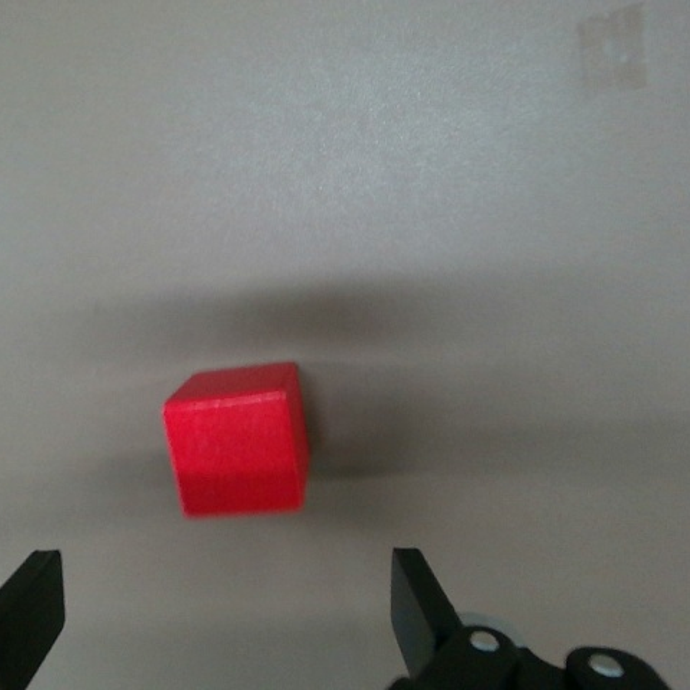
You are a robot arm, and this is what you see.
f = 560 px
> The gripper tips — how far from the red block, in mm? Roughly is fine. Say it as you would aloud.
Fifty-five millimetres
